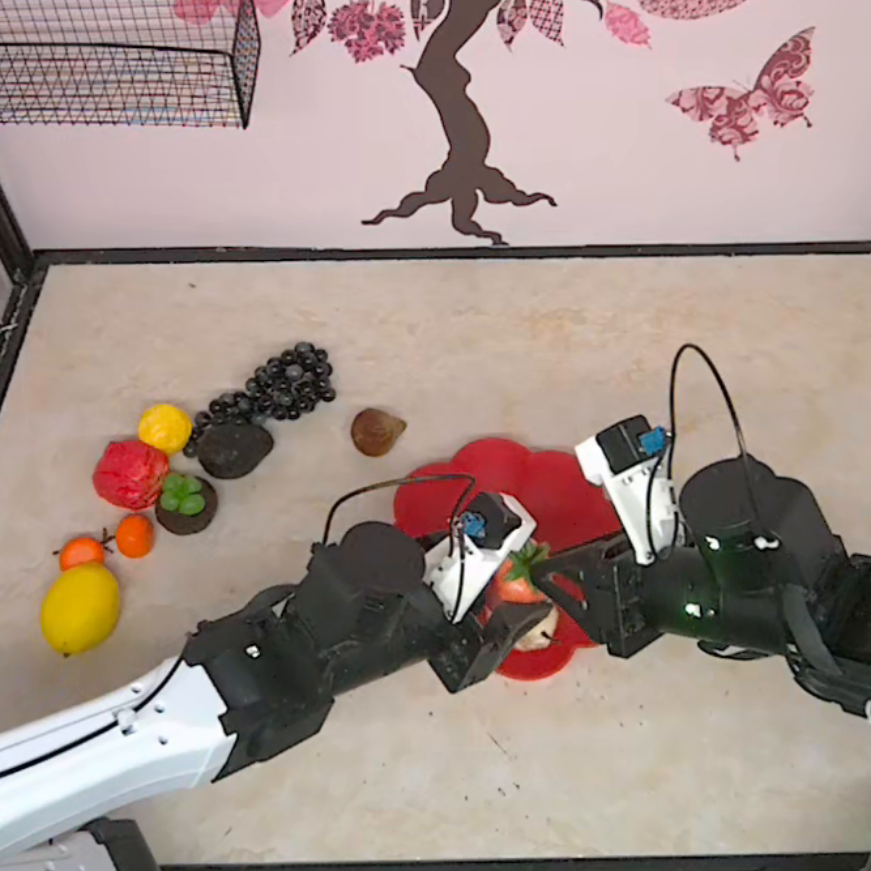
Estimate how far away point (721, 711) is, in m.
0.868
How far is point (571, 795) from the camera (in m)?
0.820
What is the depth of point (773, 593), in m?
0.522
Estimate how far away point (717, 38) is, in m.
1.062
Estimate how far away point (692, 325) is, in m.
1.170
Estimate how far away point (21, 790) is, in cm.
46.8
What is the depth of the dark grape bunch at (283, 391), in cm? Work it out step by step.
Opposite edges: (234, 421), (332, 361)
Physical size ≈ 12.8 cm
Size in the image = √((332 - 234)² + (421 - 361)²) = 115 px
Focal length ≈ 950 px
Distance = focal length · physical size / size in the image = 950 · 12.8 / 115 = 105.7 cm
